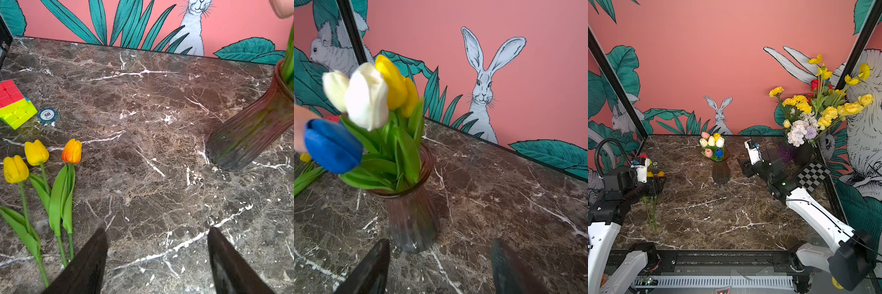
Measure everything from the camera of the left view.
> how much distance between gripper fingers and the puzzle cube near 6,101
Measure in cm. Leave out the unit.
36.0
